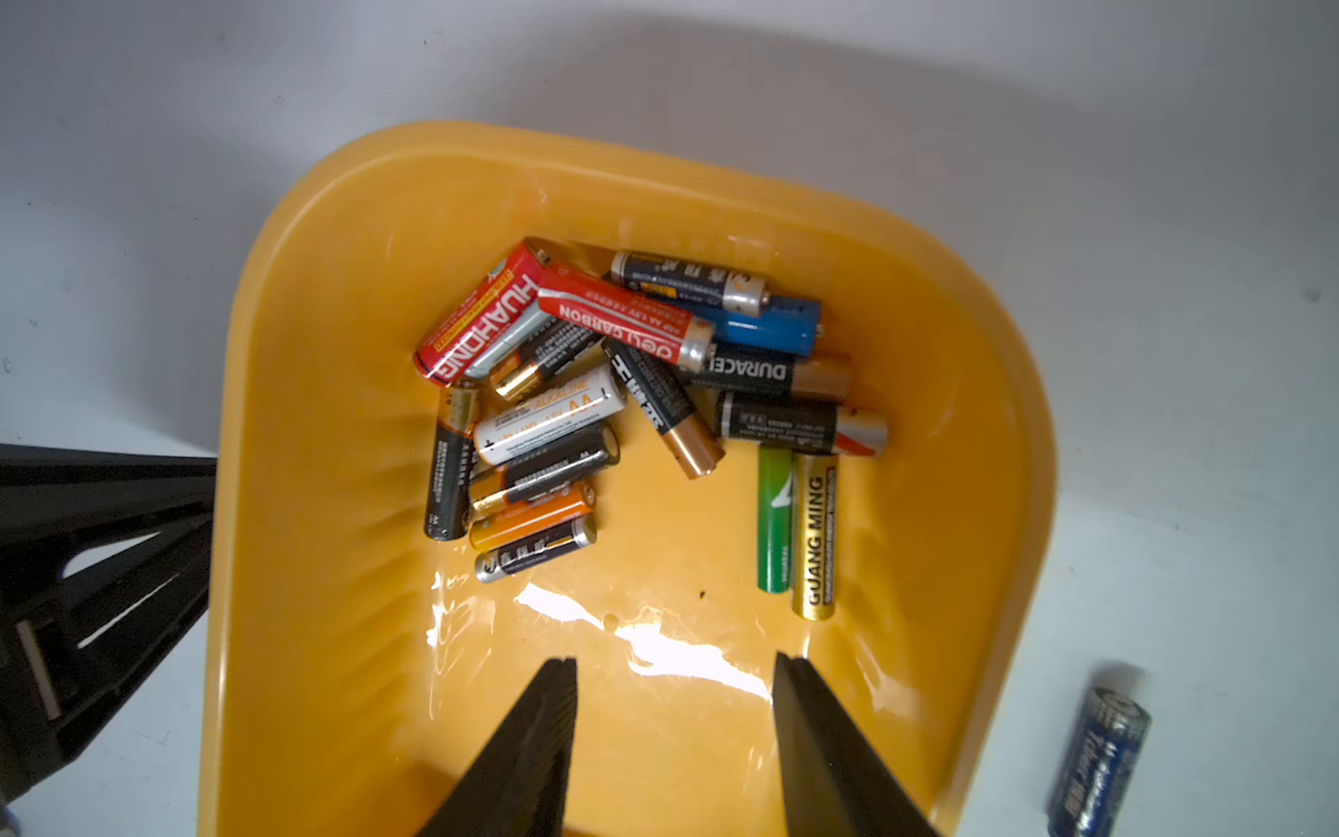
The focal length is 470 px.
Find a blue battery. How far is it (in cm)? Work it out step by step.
Position in the image: (788, 329)
Opposite edges: (688, 310), (820, 330)
Size in the image = √((820 - 688)² + (330 - 310)²) = 134 px
Real size ≈ 3.6 cm
Distance from the camera = focal length · real size / size in the image = 470 · 3.6 / 134 = 12.6 cm
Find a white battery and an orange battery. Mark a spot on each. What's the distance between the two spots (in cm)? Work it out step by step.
White battery: at (588, 399), depth ≈ 14.2 cm
Orange battery: at (560, 507), depth ≈ 15.2 cm
Difference in the image plane ≈ 3.4 cm
Depth difference = 15.2 - 14.2 = 1.0 cm
Straight-line distance = √(difference in the image plane² + depth difference²) = √(3.4² + 1.0²) = 3.5 cm
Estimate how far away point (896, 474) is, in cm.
13.5
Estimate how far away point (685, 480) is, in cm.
15.4
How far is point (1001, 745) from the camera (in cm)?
15.1
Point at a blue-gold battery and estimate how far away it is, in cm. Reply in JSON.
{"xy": [1104, 748], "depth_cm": 13.8}
